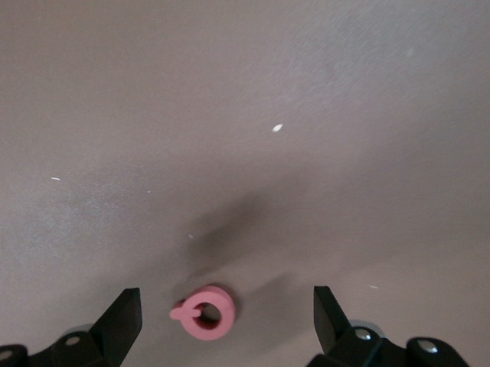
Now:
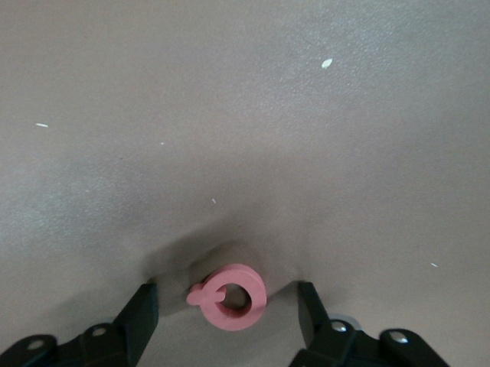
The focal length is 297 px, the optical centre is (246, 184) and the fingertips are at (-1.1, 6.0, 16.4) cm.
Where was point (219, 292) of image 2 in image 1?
[196, 309]
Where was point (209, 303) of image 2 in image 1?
[187, 318]
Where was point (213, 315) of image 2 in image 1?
[191, 327]
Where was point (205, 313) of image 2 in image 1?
[185, 325]
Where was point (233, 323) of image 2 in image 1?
[209, 333]
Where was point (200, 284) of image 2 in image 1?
[180, 302]
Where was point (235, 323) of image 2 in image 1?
[210, 334]
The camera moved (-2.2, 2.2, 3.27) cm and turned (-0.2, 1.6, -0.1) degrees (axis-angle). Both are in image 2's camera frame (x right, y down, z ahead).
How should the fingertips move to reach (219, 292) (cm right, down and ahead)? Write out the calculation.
Match in image 1: (196, 309)
Lens distortion: small
With the camera's turn undone = (196, 309) rotated by (0.2, -1.6, 0.1) degrees = (187, 308)
Shift in x = 187 - 219 = -32 px
Pixels from centre = 187 - 246 = -59 px
Depth = (focal length · move right - pixels from centre · move ahead) / shift = (297 · (-2.2) - (-59) · 3.27) / (-32) = (-653.4 - (-192.93)) / (-32) = -460.47 / (-32) = 14.4 cm
Right of the camera = (x - centre x) · depth / focal length = (219 - 246) · 14.4 / 297 = -1.3 cm
Down from the camera = (y - centre y) · depth / focal length = (292 - 184) · 14.4 / 297 = 5.2 cm
Offset = (right, down, depth) - fingertips = (-1.3, 5.2, 14.4) - (-1.1, 6.0, 16.4) = (-0.2, -0.8, -2.0) cm
Would the fingertips close on that exact spot? yes
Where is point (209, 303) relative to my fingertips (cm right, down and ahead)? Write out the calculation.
Match in image 1: (187, 318)
Lens distortion: small
With the camera's turn undone = (187, 318) rotated by (0.2, -1.6, 0.1) degrees = (178, 317)
Shift in x = 178 - 209 = -31 px
Pixels from centre = 178 - 246 = -68 px
Depth = (focal length · move right - pixels from centre · move ahead) / shift = (297 · (-2.2) - (-68) · 3.27) / (-31) = (-653.4 - (-222.36)) / (-31) = -431.04 / (-31) = 13.9 cm
Right of the camera = (x - centre x) · depth / focal length = (209 - 246) · 13.9 / 297 = -1.7 cm
Down from the camera = (y - centre y) · depth / focal length = (303 - 184) · 13.9 / 297 = 5.6 cm
Offset = (right, down, depth) - fingertips = (-1.7, 5.6, 13.9) - (-1.1, 6.0, 16.4) = (-0.6, -0.4, -2.5) cm
Would the fingertips close on that exact spot? yes
